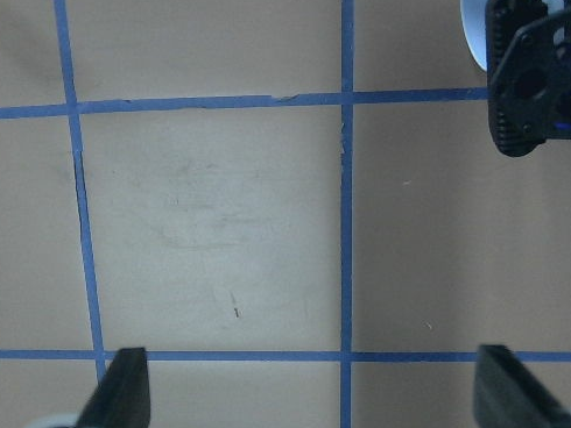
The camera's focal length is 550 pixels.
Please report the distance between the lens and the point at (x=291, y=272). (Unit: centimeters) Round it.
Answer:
49 cm
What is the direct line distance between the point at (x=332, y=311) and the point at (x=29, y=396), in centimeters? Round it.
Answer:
32 cm
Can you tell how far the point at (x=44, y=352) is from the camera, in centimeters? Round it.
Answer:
53 cm
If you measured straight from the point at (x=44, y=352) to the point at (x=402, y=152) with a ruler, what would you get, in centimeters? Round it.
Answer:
39 cm
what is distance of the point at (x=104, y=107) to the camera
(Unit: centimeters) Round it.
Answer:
47 cm
